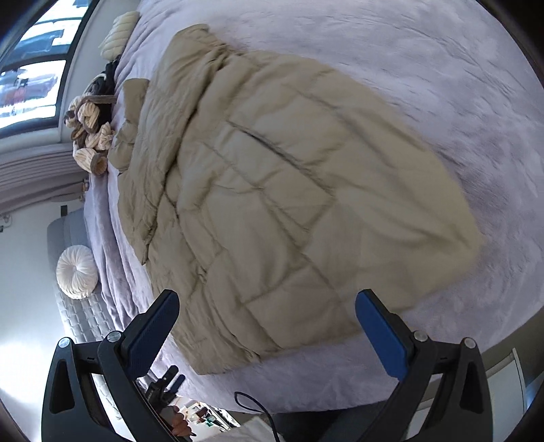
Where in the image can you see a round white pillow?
(77,272)

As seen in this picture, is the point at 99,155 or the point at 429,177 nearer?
the point at 429,177

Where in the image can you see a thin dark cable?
(252, 405)

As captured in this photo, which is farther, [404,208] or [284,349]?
[284,349]

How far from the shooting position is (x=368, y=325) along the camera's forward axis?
8.8 centimetres

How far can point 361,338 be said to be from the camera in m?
0.18

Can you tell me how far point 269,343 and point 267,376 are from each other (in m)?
0.11

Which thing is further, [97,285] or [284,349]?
[97,285]

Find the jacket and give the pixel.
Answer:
[272, 190]

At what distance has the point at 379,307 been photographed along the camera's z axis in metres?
0.08

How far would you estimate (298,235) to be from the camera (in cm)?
19.1

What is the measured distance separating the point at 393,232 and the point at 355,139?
80 mm

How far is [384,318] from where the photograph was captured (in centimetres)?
7.5

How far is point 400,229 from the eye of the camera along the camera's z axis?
13.7 centimetres

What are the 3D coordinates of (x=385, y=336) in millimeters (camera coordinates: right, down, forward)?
(48, 42, 71)

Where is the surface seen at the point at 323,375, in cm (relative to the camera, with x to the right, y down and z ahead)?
(7.1, 18.3, 22.3)

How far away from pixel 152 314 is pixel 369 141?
181mm

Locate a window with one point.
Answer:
[31, 68]

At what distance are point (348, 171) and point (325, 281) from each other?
0.10 meters

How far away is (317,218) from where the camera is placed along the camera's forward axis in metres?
0.18

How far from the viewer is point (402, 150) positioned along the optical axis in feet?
0.41
